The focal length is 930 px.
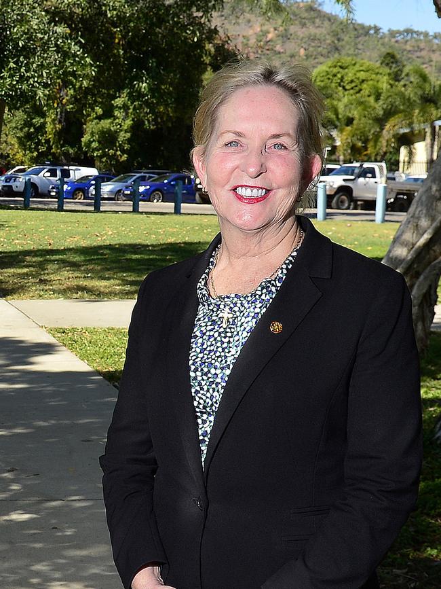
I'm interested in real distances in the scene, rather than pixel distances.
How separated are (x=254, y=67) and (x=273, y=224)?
410mm

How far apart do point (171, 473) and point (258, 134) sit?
2.83ft

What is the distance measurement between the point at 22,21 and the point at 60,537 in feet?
51.4

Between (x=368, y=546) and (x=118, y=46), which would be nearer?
(x=368, y=546)

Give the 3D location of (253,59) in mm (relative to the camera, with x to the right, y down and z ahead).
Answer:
(88, -629, 2490)

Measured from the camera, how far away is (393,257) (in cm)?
688

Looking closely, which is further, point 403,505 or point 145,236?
point 145,236

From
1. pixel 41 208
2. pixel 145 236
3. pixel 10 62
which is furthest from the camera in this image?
pixel 41 208

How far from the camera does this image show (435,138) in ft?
184

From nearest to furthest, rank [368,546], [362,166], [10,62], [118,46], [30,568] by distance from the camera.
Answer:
[368,546]
[30,568]
[10,62]
[118,46]
[362,166]

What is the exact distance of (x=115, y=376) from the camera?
7695 mm

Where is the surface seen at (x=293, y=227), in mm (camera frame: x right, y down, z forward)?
(189, -172, 2412)

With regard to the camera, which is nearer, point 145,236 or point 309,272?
point 309,272

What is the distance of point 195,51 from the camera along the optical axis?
2975 centimetres

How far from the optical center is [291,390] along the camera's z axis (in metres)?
2.10

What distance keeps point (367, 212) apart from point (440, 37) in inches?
807

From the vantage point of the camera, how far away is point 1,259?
1559cm

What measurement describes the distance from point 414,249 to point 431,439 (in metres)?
1.39

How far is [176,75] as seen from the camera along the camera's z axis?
1132 inches

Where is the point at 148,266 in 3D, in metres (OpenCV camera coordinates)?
(-1.14, -0.44, 14.80)

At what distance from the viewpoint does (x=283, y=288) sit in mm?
2242

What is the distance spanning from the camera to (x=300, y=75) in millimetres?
2387

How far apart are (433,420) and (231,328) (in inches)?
189
